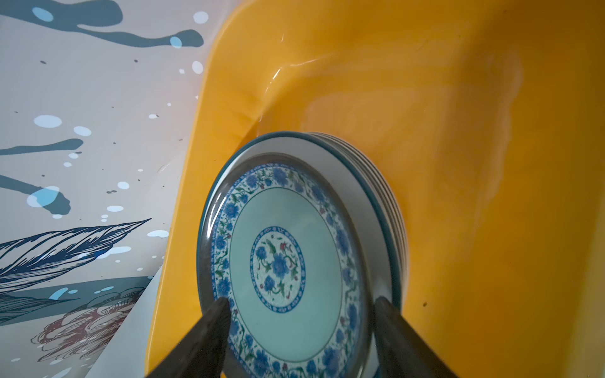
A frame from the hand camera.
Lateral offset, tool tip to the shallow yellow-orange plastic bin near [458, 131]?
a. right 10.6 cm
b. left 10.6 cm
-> a.
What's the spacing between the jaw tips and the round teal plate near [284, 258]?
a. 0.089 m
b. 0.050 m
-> b.
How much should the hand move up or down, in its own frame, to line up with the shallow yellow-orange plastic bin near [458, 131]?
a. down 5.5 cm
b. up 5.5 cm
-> b.
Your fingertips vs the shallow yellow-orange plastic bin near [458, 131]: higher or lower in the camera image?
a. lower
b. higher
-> a.
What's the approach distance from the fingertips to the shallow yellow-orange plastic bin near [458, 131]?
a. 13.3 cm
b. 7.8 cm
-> b.
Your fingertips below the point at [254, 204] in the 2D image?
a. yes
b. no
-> a.
